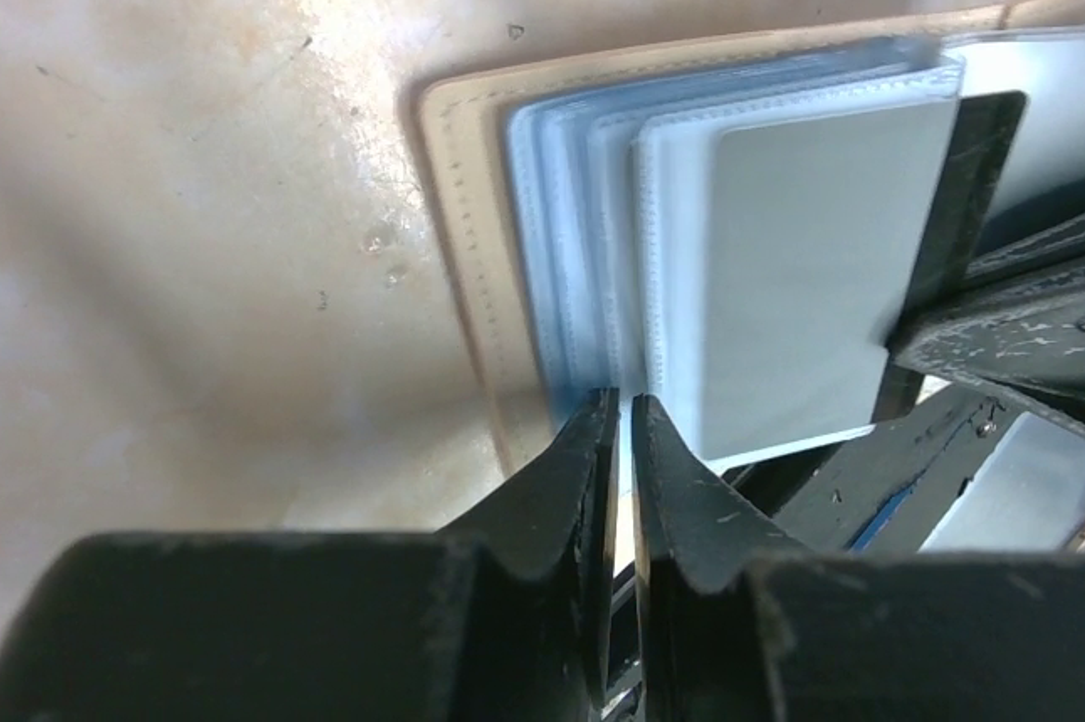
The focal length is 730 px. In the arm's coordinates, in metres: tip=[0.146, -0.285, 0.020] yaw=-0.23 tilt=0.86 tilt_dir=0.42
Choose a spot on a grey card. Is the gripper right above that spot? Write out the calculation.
Grey card: pixel (818, 252)
Going straight down, the gripper lands at: (587, 396)
Offset right in the picture ≈ 0.025 m
Offset up in the picture ≈ 0.035 m
Picture right, in the arm's axes = (cos(yaw), sin(yaw)) = (cos(-0.23), sin(-0.23)) = (0.974, -0.228)
Picture up, in the arm's axes = (-sin(yaw), cos(yaw)) = (0.228, 0.974)
Move = offset right · picture right + offset up · picture up = 0.025 · (0.974, -0.228) + 0.035 · (0.228, 0.974) = (0.032, 0.028) m
Target = tip + move = (0.146, -0.285) + (0.032, 0.028) = (0.178, -0.257) m
Length of the move = √(0.032² + 0.028²) = 0.043 m
Lined up (within 0.02 m)? 0.043 ≥ 0.02, so no
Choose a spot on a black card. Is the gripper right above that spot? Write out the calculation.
Black card: pixel (983, 168)
Going straight down, the gripper lands at: (587, 396)
Offset right in the picture ≈ 0.048 m
Offset up in the picture ≈ 0.050 m
Picture right, in the arm's axes = (cos(yaw), sin(yaw)) = (cos(-0.23), sin(-0.23)) = (0.974, -0.228)
Picture up, in the arm's axes = (-sin(yaw), cos(yaw)) = (0.228, 0.974)
Move = offset right · picture right + offset up · picture up = 0.048 · (0.974, -0.228) + 0.050 · (0.228, 0.974) = (0.058, 0.038) m
Target = tip + move = (0.146, -0.285) + (0.058, 0.038) = (0.204, -0.247) m
Length of the move = √(0.058² + 0.038²) = 0.069 m
Lined up (within 0.02 m)? 0.069 ≥ 0.02, so no
